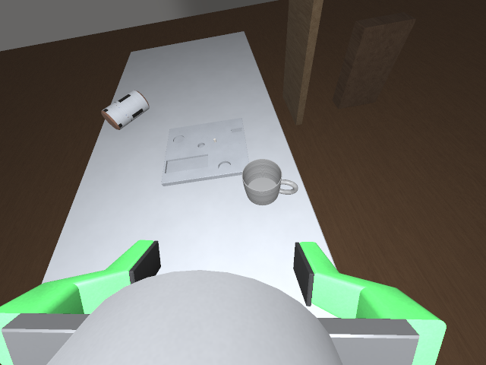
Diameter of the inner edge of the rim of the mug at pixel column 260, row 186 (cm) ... 7.6 cm
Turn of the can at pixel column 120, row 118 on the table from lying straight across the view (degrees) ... 54°
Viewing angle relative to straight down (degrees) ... 35°
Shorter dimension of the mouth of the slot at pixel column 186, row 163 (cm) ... 4.2 cm
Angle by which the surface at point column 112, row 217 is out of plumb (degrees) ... 90°
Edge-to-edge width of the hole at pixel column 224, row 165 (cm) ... 3.1 cm
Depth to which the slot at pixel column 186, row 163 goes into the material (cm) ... 0.6 cm
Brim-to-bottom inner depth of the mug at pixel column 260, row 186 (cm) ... 6.0 cm
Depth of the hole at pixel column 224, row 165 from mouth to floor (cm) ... 0.7 cm
